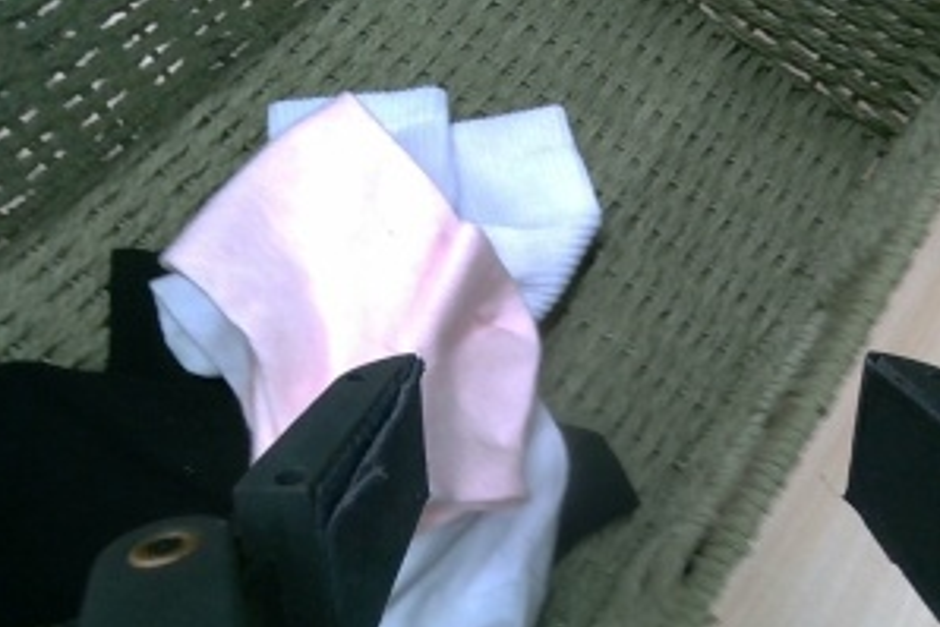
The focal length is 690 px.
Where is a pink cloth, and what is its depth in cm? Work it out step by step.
Position in the image: (329, 253)
Opposite edges: (248, 414), (495, 256)
Span in the image = sqrt((495 - 248)**2 + (414 - 256)**2) = 293 px
True span ~ 8.0 cm
Depth = focal length * true span / span in the image = 690 * 8.0 / 293 = 18.8 cm
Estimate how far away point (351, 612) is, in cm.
7.3
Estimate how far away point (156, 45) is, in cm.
25.2
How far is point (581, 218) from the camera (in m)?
0.26
